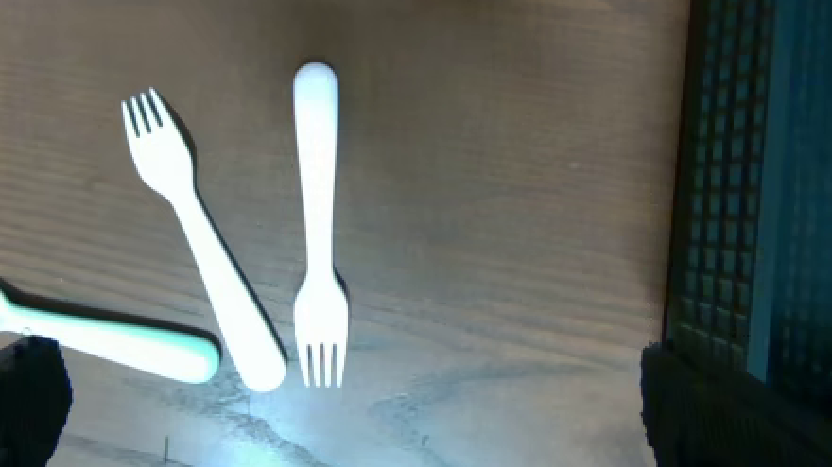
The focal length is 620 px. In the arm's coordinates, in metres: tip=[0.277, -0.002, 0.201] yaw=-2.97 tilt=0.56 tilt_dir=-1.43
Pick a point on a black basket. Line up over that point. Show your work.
Black basket: pixel (804, 267)
Spot straight below the gripper: (334, 267)
Gap right in the image ≈ 0.235 m
Gap up in the image ≈ 0.002 m
Image right, in the arm's axes = (cos(yaw), sin(yaw)) = (cos(-2.97), sin(-2.97)) = (-0.985, -0.171)
Image up, in the arm's axes = (-sin(yaw), cos(yaw)) = (0.171, -0.985)
Move = gap right × image right + gap up × image up = 0.235 × (-0.985, -0.171) + 0.002 × (0.171, -0.985) = (-0.231, -0.042) m
New position = tip + move = (0.277, -0.002) + (-0.231, -0.042) = (0.046, -0.044) m
Distance to move = √((-0.231)² + (-0.042)²) = 0.235 m
Lined up already (within 0.02 m)? 0.235 ≥ 0.02, so no
